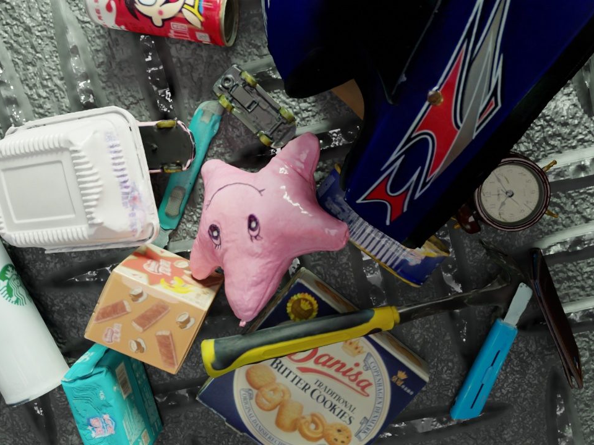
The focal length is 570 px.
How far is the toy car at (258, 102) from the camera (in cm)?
57.5
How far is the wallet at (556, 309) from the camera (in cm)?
58.2
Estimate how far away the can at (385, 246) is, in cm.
57.7
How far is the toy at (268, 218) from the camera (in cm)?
53.5
